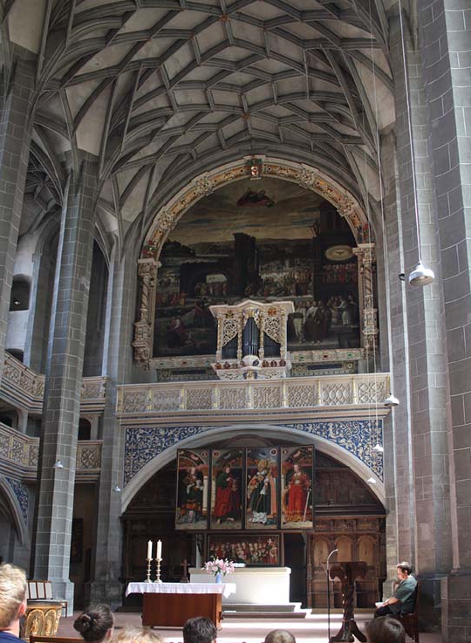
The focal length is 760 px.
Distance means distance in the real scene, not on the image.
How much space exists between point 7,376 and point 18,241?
21.7 feet

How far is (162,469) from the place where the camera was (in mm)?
22695

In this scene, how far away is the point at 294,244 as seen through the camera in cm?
2421

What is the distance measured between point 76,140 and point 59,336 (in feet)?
18.1

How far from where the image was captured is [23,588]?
9.21 feet

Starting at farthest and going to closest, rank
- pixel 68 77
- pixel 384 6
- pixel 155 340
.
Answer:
pixel 155 340 > pixel 68 77 > pixel 384 6

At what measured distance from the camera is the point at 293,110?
23096 mm

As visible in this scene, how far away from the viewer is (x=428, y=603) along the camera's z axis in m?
11.7

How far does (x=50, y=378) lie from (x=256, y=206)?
9.95 m

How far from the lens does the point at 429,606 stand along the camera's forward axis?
11623 millimetres

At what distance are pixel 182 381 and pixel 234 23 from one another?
9.91 m

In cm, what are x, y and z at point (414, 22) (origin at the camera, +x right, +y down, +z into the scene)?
(343, -572, 1467)

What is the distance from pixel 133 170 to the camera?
24.4 meters

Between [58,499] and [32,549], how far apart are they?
1222mm

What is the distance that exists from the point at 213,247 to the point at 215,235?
426 mm

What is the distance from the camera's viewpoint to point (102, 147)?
2105cm

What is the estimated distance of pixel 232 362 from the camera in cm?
2186

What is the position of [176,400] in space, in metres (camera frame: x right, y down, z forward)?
(-1.69, 2.28, 21.89)

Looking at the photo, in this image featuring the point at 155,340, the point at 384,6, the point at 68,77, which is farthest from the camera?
the point at 155,340

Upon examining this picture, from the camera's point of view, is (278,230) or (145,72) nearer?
(145,72)

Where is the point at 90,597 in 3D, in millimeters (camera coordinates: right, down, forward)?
(-3977, 7547, 20855)

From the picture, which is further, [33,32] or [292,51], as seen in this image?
[292,51]
